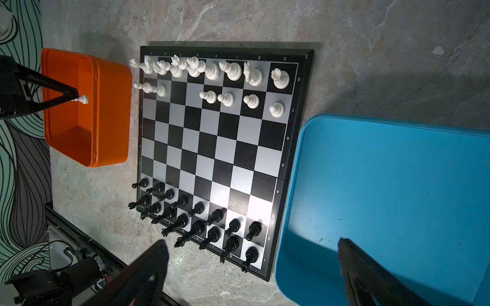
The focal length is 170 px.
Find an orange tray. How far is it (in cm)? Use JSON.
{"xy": [85, 130], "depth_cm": 40.4}
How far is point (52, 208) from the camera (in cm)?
54.2
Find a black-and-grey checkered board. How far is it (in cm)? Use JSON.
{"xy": [218, 151], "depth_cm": 24.8}
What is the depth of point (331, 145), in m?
0.20
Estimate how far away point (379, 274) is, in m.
0.06
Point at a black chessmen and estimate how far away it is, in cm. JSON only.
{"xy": [213, 233], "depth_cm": 25.8}
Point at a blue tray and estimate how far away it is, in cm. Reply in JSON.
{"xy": [390, 183], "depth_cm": 18.3}
